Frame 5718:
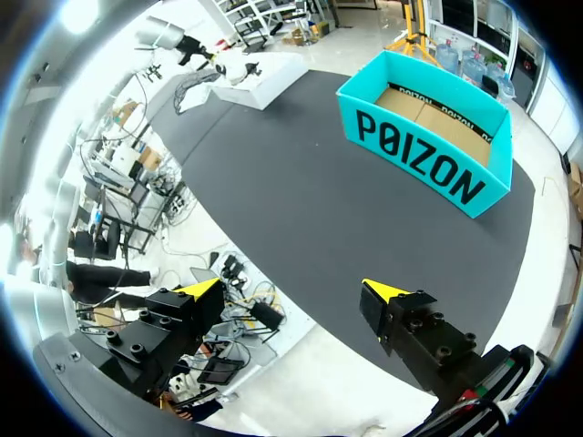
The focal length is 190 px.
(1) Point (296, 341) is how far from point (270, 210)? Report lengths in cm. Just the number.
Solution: 88.5
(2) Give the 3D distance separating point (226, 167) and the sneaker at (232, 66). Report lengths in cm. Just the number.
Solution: 34.6
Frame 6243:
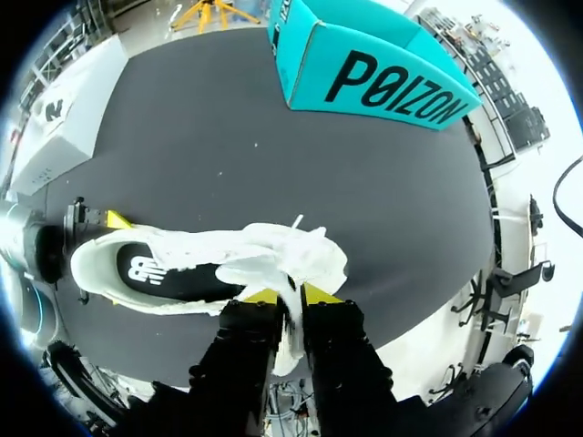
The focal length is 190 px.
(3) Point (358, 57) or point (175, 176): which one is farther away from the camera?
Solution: point (175, 176)
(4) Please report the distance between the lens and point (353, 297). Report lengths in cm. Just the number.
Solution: 24.6
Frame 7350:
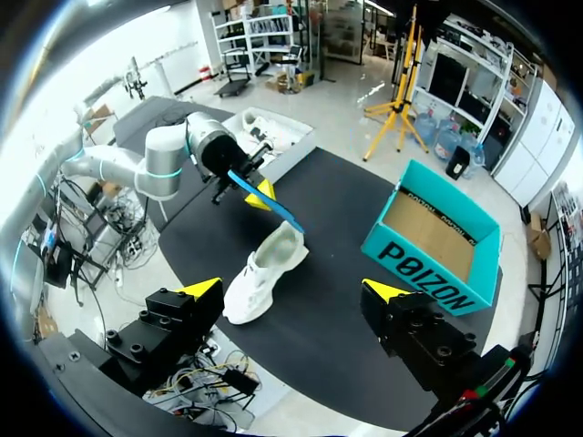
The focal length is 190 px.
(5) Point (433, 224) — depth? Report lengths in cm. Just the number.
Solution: 52.9
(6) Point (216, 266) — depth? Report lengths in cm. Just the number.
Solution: 51.6
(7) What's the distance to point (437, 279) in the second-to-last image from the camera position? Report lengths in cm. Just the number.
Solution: 28.7
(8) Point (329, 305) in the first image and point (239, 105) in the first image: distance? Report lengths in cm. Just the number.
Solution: 82.6
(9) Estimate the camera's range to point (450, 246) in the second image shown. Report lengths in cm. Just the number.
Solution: 30.5
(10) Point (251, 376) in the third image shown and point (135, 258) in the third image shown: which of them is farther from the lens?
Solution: point (135, 258) in the third image shown
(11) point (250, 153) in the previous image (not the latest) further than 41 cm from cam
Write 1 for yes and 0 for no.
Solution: 0
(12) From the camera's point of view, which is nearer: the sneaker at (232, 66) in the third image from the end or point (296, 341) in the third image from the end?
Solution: sneaker at (232, 66) in the third image from the end
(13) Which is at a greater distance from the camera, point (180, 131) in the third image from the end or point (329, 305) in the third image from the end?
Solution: point (180, 131) in the third image from the end
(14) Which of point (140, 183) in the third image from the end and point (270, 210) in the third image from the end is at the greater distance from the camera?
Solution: point (140, 183) in the third image from the end
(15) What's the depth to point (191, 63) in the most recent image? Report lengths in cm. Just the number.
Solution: 312.9
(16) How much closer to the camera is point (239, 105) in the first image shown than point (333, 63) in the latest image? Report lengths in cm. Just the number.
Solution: 310.3
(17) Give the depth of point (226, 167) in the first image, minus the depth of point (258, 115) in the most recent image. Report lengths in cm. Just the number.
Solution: -15.6
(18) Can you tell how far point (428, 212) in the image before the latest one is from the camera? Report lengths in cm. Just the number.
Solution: 29.8
